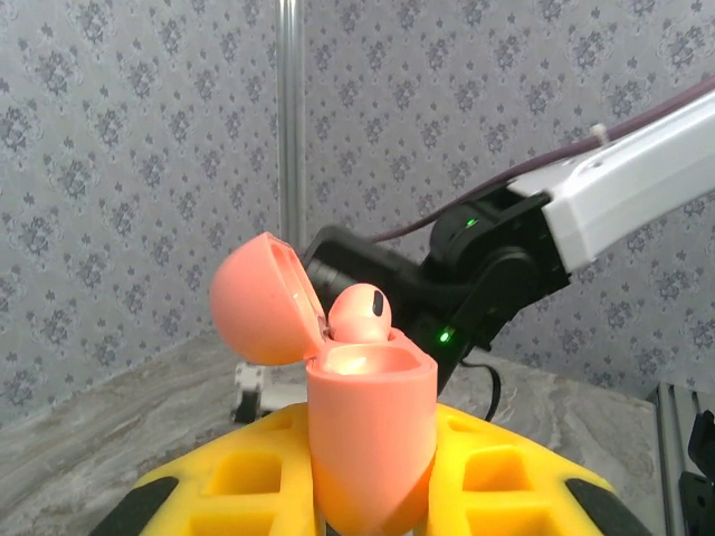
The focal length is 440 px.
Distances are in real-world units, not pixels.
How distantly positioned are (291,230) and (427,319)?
0.707 metres

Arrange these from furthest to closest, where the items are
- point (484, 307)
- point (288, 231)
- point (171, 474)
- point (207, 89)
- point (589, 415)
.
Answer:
point (288, 231), point (207, 89), point (589, 415), point (484, 307), point (171, 474)

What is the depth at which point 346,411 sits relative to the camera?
0.201ft

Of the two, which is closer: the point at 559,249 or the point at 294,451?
the point at 294,451

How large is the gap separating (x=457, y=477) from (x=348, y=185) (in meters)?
0.791

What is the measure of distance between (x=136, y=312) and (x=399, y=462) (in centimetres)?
75.1

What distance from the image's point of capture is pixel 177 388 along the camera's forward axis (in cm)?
63.6

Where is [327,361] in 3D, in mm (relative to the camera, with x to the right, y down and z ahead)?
(-4, 15, 70)

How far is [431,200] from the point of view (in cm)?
76.2

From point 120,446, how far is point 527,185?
0.537 m

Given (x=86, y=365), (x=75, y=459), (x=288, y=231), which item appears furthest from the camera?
(x=288, y=231)

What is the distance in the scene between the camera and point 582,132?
0.632m

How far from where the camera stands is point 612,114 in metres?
0.608

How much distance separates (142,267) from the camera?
0.708 meters

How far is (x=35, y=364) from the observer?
603 mm

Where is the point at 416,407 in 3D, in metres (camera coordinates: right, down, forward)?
(0.009, 0.020, 0.062)

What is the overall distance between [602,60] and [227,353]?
71.2cm

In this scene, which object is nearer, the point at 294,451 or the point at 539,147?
the point at 294,451

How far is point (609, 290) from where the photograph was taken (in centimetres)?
68.3

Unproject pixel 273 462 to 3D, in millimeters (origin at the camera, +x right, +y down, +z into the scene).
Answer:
(-13, 30, 67)

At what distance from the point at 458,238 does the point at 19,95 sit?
574mm

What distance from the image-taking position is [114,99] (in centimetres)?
61.3

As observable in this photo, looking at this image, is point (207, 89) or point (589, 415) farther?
point (207, 89)
